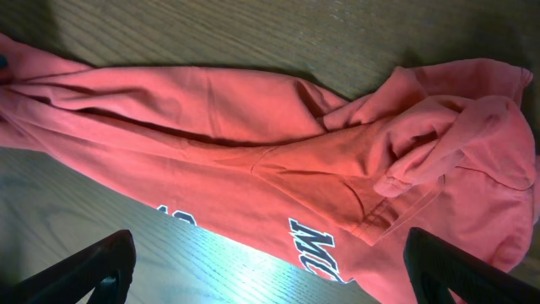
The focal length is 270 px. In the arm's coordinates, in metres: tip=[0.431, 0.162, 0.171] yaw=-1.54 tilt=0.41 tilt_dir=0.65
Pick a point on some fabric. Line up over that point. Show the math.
Fabric: at (306, 172)
Spot straight below the gripper: (311, 172)
Offset right in the image ≈ -0.004 m
Offset up in the image ≈ -0.001 m
Image right, in the arm's axes = (cos(yaw), sin(yaw)) = (cos(-1.54), sin(-1.54)) = (0.031, -1.000)
Image up, in the arm's axes = (-sin(yaw), cos(yaw)) = (1.000, 0.031)
Move = offset right × image right + offset up × image up = -0.004 × (0.031, -1.000) + (-0.001) × (1.000, 0.031) = (-0.001, 0.004) m
Goal = tip + move = (0.431, 0.162) + (-0.001, 0.004) = (0.430, 0.166) m
Length of the move = √((-0.001)² + 0.004²) = 0.004 m
Lined up already (within 0.02 m)? 0.004 < 0.02, so yes
